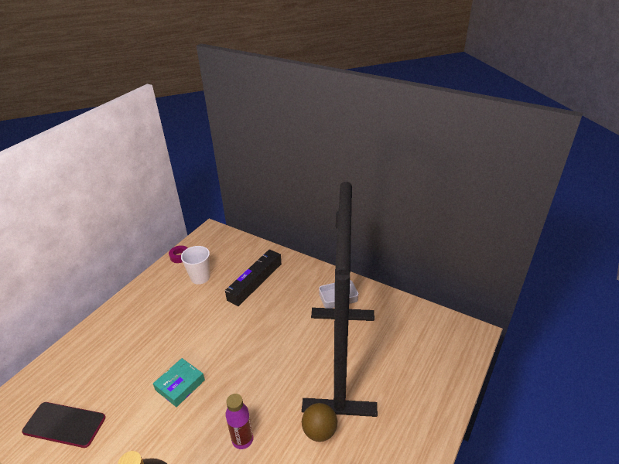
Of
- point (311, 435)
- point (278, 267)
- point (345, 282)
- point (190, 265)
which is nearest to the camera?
point (345, 282)

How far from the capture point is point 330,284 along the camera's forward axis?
1297mm

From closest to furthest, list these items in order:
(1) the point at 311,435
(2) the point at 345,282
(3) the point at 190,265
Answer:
1. (2) the point at 345,282
2. (1) the point at 311,435
3. (3) the point at 190,265

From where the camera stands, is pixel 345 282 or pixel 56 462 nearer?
pixel 345 282

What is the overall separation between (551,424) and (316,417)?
1.183m

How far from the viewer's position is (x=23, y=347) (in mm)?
1280

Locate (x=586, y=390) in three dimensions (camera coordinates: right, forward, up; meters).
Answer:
(1.043, 1.811, -0.595)

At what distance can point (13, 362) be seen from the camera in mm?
1267

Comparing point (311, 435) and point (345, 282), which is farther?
point (311, 435)

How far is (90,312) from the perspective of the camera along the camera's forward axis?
1.444 metres

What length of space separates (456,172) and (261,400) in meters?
0.679

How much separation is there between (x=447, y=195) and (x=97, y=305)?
1066 millimetres

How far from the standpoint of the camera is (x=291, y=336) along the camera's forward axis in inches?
46.88

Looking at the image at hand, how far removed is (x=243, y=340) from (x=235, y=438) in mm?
277

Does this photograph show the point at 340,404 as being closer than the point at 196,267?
Yes

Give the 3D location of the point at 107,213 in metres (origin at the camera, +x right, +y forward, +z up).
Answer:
(-0.580, 1.387, 0.055)

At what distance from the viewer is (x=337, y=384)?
95.9cm

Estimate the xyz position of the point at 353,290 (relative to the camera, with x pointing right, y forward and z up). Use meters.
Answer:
(0.118, 1.302, -0.158)

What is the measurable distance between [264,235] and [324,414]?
2.561 feet

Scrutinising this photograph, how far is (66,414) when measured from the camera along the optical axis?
1.030 m

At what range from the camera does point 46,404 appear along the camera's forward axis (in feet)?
3.441

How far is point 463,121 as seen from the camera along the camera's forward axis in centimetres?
104.1

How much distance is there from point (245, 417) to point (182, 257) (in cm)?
53.6
